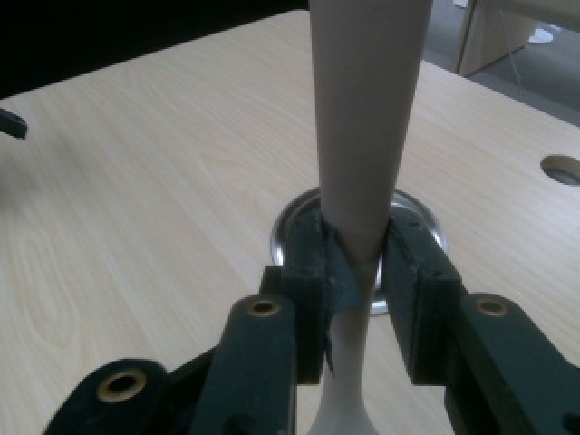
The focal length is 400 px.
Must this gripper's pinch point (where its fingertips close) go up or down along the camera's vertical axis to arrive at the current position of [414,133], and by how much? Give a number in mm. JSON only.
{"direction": "up", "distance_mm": 102}

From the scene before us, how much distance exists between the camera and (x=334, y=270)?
0.305ft

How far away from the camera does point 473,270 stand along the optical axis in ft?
1.009

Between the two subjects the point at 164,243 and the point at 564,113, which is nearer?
the point at 164,243

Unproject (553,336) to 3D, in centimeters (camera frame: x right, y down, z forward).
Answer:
(18.8, 8.5, 26.7)

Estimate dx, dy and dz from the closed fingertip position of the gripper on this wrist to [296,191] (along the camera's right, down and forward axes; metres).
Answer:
(-0.010, -0.032, 0.272)

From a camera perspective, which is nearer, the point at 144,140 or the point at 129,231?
the point at 129,231

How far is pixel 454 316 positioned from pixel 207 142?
1.340ft

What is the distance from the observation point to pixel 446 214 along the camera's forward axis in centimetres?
35.1

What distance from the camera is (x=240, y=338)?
0.063m

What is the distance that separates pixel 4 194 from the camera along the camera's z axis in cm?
41.0

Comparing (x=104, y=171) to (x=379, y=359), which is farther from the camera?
(x=104, y=171)

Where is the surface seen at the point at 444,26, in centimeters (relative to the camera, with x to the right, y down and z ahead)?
(98.8, -121.8, 243.3)

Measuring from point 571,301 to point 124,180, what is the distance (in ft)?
1.363

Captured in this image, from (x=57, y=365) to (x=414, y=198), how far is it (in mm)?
312

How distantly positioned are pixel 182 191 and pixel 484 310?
358mm

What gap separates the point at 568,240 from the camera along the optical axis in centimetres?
32.2

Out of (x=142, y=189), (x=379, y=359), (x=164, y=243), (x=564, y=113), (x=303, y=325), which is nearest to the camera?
(x=303, y=325)

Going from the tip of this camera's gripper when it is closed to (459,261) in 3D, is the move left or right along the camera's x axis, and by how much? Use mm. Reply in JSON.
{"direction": "right", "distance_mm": 123}

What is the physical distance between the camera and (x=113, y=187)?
406 mm

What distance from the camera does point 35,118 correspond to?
0.505 meters

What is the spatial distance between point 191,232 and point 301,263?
0.958 ft

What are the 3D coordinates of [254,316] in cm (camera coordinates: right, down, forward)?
(-0.6, 1.7, 6.8)

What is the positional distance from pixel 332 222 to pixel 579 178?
0.420m

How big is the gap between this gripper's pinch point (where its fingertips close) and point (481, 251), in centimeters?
25.6

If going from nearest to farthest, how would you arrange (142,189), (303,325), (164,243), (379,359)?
(303,325)
(379,359)
(164,243)
(142,189)

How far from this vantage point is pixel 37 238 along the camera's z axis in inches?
14.40
